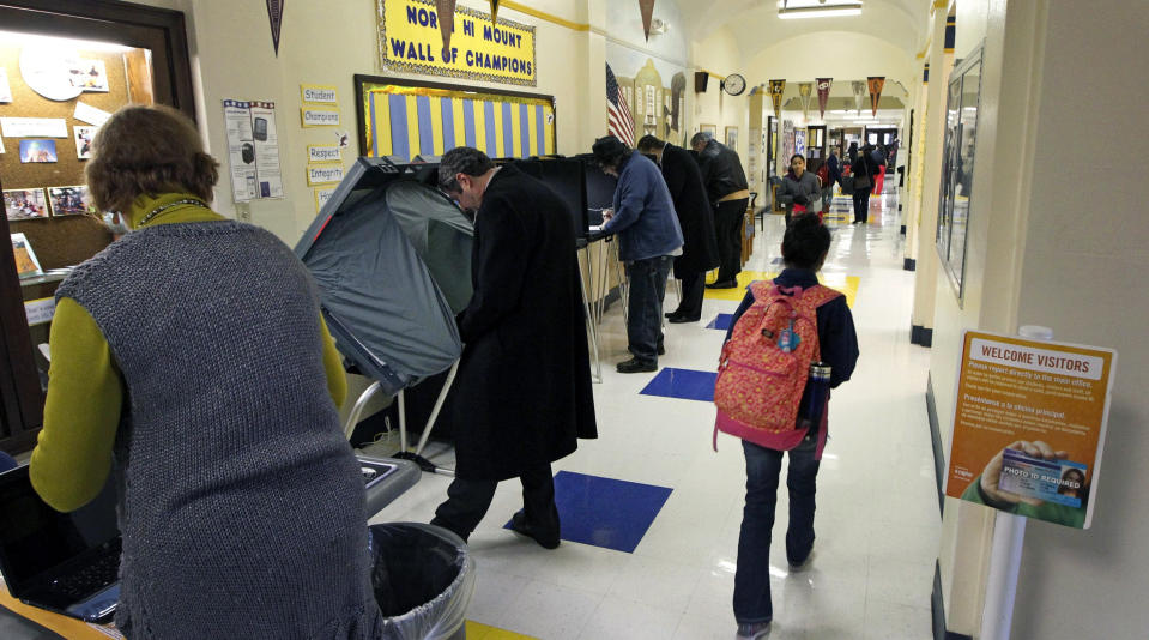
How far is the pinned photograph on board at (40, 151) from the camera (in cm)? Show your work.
Edges: (18, 151), (56, 151)
Physical span ≈ 13.7 cm
Span in pixels = 56 − 18 = 38 px
Focal length ≈ 760 px
Depth = focal length × physical span / span in pixels = 760 × 13.7 / 38 = 274.0 cm
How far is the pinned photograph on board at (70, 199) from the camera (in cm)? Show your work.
Edges: (49, 201), (91, 201)
Physical span ≈ 15.9 cm
Span in pixels = 91 − 49 = 42 px
Depth = focal length × physical span / span in pixels = 760 × 15.9 / 42 = 287.7 cm
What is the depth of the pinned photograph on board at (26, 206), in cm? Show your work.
Edges: (4, 203), (48, 203)
Physical span ≈ 15.7 cm
Span in pixels = 48 − 4 = 44 px
Depth = focal length × physical span / span in pixels = 760 × 15.7 / 44 = 271.2 cm
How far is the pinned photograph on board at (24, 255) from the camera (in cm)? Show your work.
Edges: (22, 232), (30, 276)
Physical span ≈ 16.1 cm
Span in pixels = √((30 − 22)² + (276 − 232)²) = 45 px
Depth = focal length × physical span / span in pixels = 760 × 16.1 / 45 = 271.9 cm
